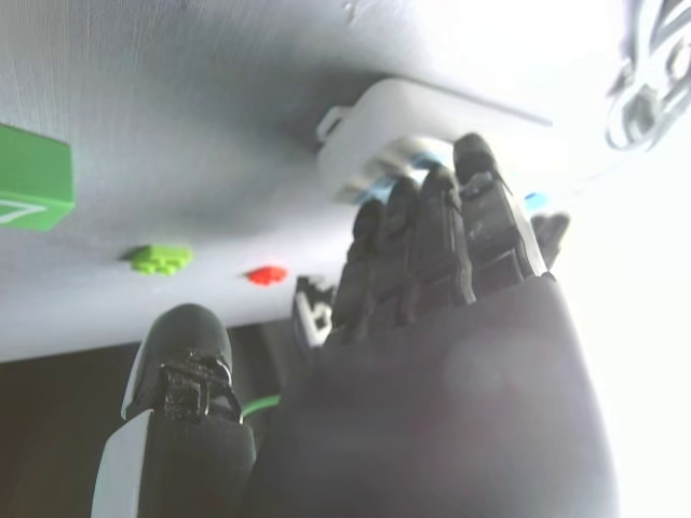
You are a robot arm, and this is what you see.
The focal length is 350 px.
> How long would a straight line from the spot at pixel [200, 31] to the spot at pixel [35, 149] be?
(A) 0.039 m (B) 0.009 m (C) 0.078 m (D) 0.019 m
(C)
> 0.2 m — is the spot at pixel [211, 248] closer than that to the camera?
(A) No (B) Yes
(A)
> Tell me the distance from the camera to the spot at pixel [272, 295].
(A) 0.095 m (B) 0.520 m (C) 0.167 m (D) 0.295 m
(B)
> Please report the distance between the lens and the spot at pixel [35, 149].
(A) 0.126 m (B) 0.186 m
(A)
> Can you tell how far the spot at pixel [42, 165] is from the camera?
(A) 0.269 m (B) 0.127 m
(B)
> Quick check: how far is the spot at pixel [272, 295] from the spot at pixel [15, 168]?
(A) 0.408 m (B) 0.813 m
(A)
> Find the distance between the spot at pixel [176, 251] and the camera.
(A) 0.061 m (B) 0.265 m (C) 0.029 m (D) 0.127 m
(B)
